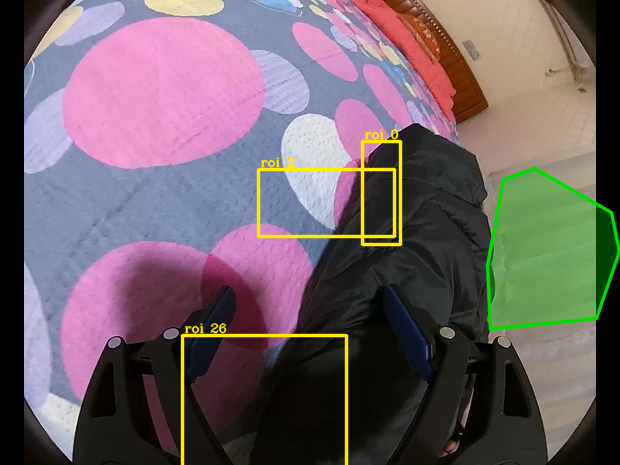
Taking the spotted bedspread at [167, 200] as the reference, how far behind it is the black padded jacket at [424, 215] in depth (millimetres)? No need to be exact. 39
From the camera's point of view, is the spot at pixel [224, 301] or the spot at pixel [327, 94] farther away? spot at pixel [327, 94]
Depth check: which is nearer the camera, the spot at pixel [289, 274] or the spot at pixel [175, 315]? spot at pixel [175, 315]
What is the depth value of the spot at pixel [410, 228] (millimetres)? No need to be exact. 130
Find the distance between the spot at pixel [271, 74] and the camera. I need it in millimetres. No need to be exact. 164
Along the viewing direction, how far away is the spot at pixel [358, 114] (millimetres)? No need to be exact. 246
